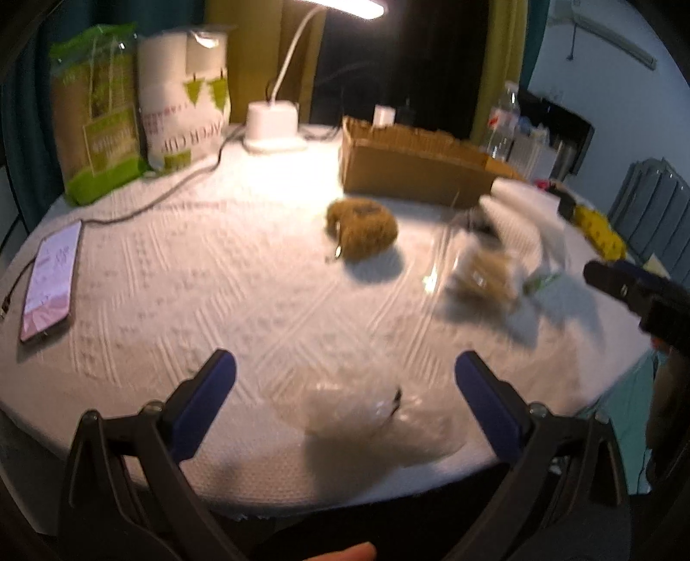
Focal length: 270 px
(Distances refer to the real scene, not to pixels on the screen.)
- straight-line distance point (424, 339) to point (238, 338): 0.12 m
- point (463, 247) camera distance: 0.20 m
- point (238, 338) z distance from camera: 0.15 m
- spatial distance point (194, 149) to point (492, 456): 0.47 m
